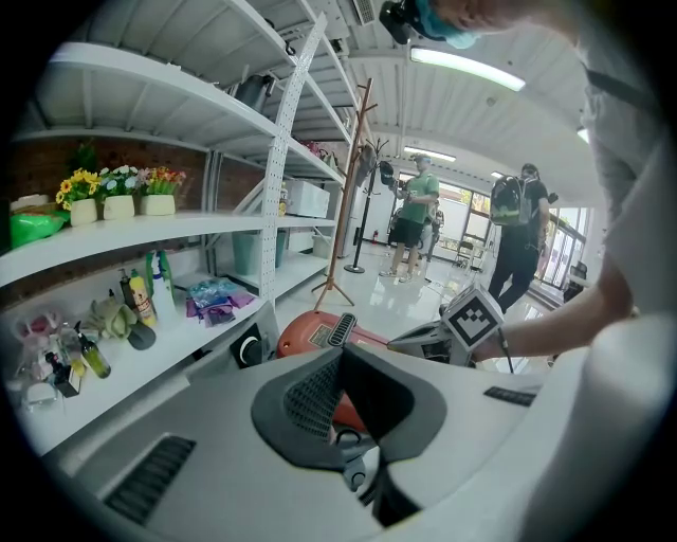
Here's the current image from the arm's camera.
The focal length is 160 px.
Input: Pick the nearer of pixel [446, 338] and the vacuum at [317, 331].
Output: pixel [446, 338]
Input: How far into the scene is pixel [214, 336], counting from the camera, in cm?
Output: 53.1
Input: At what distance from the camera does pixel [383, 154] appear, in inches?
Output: 160.6
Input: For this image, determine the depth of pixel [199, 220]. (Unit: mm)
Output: 400
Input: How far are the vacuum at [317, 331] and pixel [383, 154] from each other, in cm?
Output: 536.2
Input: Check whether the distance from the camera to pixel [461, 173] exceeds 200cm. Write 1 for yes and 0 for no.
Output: 1
